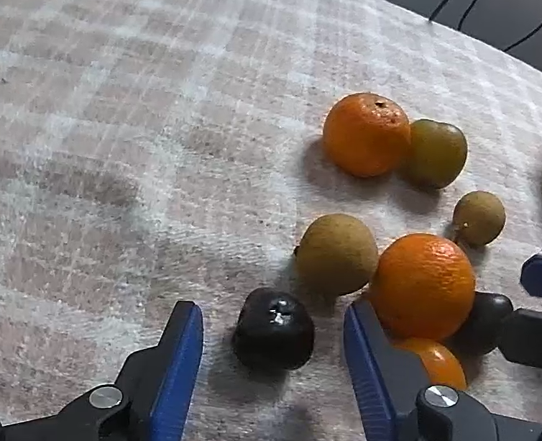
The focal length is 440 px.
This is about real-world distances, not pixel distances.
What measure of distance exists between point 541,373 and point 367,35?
23.1cm

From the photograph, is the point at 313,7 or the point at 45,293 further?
the point at 313,7

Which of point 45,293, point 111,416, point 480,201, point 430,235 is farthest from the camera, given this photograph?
point 480,201

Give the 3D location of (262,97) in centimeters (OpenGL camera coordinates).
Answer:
(-0.4, 5.9, -20.8)

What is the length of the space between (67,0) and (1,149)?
0.12 m

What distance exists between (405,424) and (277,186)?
11.7cm

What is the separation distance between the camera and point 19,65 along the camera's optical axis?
175 mm

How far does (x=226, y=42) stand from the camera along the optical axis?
227 mm

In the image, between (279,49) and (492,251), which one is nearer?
(492,251)

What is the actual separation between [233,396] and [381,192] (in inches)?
4.47

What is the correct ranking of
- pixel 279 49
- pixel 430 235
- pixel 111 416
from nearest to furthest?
pixel 111 416, pixel 430 235, pixel 279 49

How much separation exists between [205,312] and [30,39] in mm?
165

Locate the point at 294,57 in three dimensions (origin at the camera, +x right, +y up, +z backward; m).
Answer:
(0.013, 0.091, -0.238)

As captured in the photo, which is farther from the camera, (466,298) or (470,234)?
(470,234)

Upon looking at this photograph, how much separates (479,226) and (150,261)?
0.442 feet

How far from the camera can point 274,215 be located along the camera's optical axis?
6.53 inches

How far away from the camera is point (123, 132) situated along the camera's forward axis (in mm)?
168

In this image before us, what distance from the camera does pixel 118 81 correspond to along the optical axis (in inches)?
7.30

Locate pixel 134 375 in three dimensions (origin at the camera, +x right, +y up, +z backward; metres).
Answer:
(-0.029, -0.034, -0.088)

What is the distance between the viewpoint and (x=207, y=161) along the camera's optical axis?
0.17m

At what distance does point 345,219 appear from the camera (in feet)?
0.47

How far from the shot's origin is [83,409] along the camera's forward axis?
0.243 ft

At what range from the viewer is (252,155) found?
182 mm
